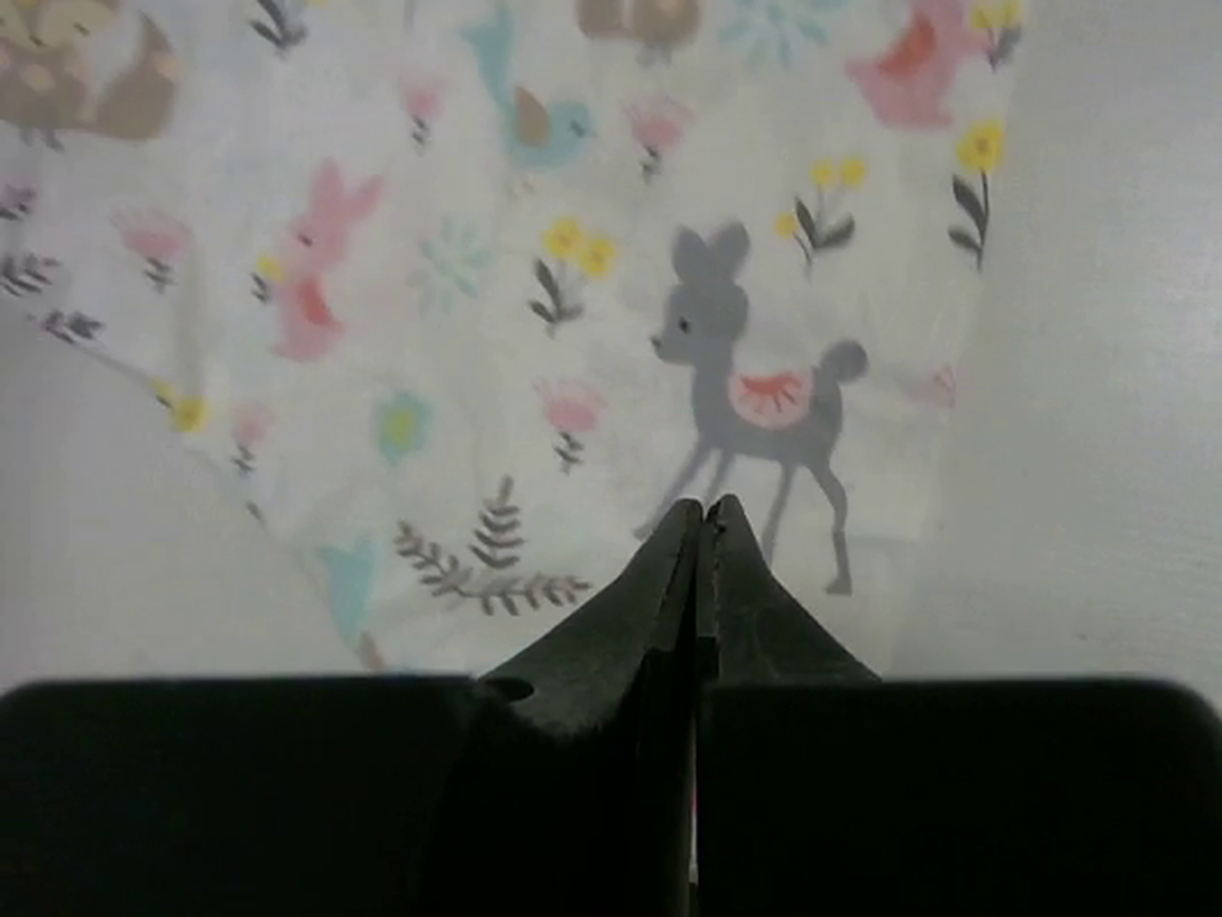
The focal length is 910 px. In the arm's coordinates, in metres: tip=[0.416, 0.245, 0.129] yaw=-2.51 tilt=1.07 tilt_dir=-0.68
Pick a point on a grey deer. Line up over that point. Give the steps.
Grey deer: pixel (784, 417)
Going straight down, the gripper lands at: (892, 520)
Error right in the image ≈ -0.031 m
Error up in the image ≈ 0.030 m
Image right, in the arm's axes = (cos(yaw), sin(yaw)) = (cos(-2.51), sin(-2.51)) = (-0.807, -0.590)
Image up, in the arm's axes = (-sin(yaw), cos(yaw)) = (0.590, -0.807)
Move = error right × image right + error up × image up = -0.031 × (-0.807, -0.590) + 0.030 × (0.590, -0.807) = (0.043, -0.006) m
New position = tip + move = (0.416, 0.245) + (0.043, -0.006) = (0.459, 0.239) m
Distance to move = √(0.043² + (-0.006)²) = 0.043 m
Already lined up (within 0.02 m)? 0.043 ≥ 0.02, so no
